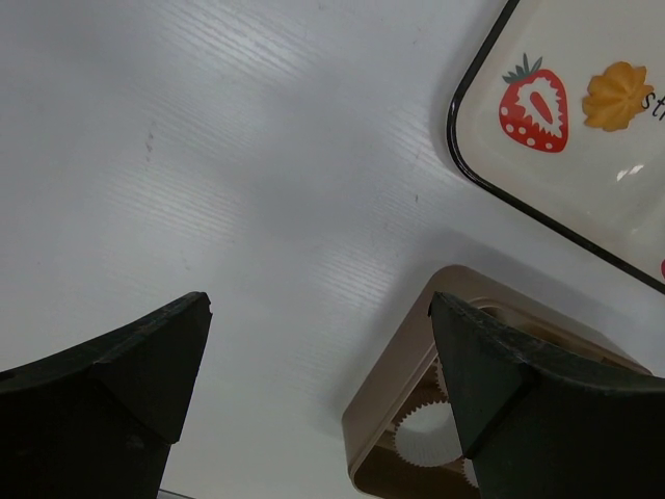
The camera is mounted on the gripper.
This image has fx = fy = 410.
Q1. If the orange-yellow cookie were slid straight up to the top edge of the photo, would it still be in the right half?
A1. Yes

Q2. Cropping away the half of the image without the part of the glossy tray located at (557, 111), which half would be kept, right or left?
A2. Right

